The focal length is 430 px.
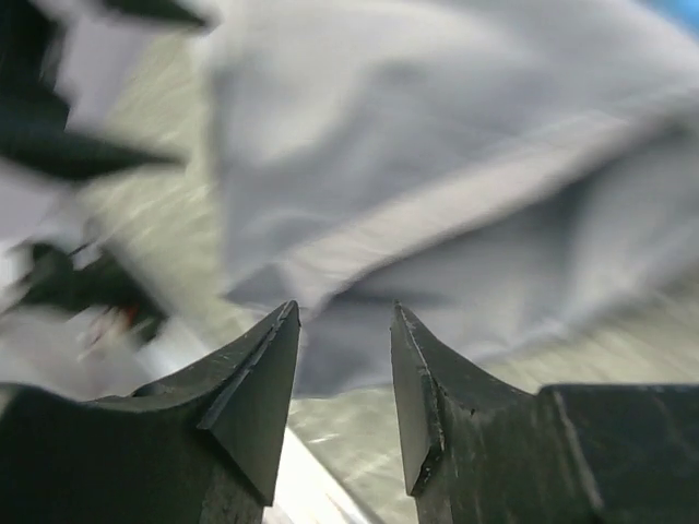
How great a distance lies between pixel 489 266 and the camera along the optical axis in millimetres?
378

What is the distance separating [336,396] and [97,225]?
1.698ft

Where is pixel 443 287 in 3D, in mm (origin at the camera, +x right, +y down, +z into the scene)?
(79, 26, 395)

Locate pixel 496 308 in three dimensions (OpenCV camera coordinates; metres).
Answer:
(0.119, 0.042, 0.370)

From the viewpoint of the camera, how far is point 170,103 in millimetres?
649

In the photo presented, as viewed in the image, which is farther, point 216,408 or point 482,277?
point 482,277

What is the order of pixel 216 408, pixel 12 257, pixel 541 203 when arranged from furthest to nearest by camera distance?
pixel 12 257 > pixel 541 203 > pixel 216 408

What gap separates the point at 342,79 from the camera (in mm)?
247

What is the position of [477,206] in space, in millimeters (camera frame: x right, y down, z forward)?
(76, -34, 272)

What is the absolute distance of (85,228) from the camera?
70.5cm

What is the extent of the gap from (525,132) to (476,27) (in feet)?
0.207

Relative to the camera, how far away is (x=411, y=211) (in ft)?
0.873

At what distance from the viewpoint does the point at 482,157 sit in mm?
231

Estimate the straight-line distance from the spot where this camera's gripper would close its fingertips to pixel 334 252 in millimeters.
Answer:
153

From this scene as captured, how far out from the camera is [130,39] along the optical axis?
2.350 feet

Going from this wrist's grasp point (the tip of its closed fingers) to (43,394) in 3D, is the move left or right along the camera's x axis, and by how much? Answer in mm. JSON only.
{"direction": "left", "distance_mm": 21}

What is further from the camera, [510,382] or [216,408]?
[510,382]

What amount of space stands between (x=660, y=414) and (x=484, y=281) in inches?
14.06

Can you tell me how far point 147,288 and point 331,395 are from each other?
0.336 meters

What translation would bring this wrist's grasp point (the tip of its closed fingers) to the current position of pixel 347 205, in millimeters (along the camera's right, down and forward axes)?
(-1, -52, 116)

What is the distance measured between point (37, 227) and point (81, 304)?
332 mm

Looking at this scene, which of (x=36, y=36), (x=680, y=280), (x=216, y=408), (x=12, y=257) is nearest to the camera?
(x=216, y=408)

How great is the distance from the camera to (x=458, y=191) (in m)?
0.252

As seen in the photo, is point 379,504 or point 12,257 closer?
point 379,504

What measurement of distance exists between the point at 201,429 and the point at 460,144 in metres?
0.210

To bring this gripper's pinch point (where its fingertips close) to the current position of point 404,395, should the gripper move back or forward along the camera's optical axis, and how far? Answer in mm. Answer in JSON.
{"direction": "back", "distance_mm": 48}

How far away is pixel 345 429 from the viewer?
1.384 feet
